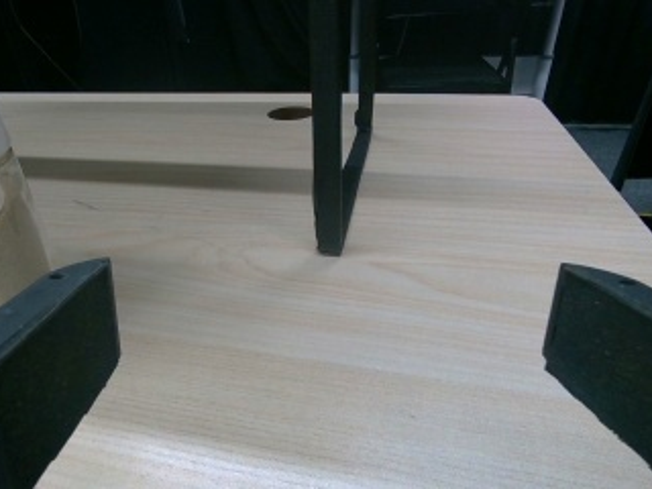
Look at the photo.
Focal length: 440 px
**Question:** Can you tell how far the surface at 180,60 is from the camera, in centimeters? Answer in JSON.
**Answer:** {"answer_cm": 169.3}

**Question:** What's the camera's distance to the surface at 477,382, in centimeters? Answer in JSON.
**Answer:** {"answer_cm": 19.2}

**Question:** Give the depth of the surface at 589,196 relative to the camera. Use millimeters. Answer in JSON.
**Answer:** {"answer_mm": 340}

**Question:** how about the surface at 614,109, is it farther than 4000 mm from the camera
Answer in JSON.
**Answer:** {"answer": false}

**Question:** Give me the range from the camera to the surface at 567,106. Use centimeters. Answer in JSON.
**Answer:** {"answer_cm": 204.7}

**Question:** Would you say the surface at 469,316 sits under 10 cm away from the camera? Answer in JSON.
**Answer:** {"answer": false}

